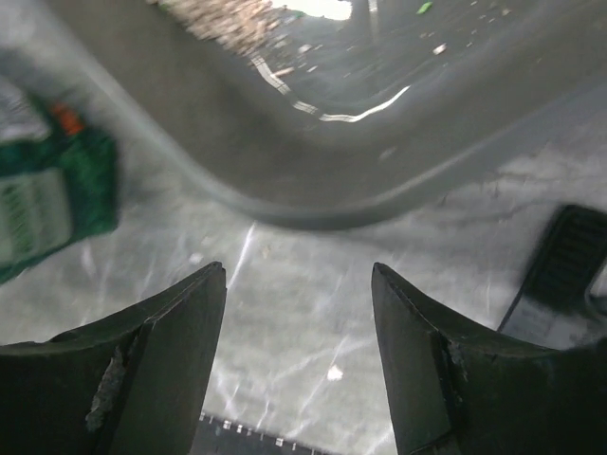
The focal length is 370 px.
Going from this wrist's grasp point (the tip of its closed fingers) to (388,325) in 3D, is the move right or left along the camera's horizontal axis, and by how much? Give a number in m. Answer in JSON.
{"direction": "right", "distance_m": 0.029}

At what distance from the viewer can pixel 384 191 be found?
4.13 inches

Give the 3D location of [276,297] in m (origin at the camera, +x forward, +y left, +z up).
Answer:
(0.212, 0.019, -0.041)

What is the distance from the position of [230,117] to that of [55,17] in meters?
0.061

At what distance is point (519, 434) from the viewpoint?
0.049m

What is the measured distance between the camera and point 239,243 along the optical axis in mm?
205

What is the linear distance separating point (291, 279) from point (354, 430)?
113 mm

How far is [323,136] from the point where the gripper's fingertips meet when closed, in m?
0.062

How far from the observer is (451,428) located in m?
0.066

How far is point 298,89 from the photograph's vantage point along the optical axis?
16.3cm

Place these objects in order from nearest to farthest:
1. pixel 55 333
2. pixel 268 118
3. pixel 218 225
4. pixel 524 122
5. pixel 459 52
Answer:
pixel 524 122 → pixel 459 52 → pixel 268 118 → pixel 218 225 → pixel 55 333

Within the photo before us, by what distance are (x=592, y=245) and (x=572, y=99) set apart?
0.284 ft

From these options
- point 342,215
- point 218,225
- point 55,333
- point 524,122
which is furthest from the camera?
point 55,333

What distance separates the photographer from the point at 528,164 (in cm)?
14.7

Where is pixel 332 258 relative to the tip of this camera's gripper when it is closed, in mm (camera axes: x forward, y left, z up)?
(42, -16, 2)

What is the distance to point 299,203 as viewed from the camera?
0.116 meters

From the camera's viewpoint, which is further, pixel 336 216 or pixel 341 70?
pixel 341 70

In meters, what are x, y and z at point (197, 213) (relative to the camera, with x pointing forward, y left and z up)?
(0.206, 0.062, 0.006)

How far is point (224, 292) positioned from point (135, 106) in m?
0.075

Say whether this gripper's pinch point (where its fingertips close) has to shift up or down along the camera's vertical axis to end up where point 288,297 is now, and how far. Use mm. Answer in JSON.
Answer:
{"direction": "down", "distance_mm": 22}

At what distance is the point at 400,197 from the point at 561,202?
0.089 m

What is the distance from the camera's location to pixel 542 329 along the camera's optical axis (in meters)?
0.164

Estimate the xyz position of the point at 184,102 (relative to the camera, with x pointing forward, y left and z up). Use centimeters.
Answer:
(13.3, 4.5, 4.4)

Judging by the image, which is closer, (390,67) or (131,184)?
(390,67)

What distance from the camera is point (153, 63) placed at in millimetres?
133

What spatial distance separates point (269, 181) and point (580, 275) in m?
0.131

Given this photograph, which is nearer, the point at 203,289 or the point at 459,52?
the point at 203,289
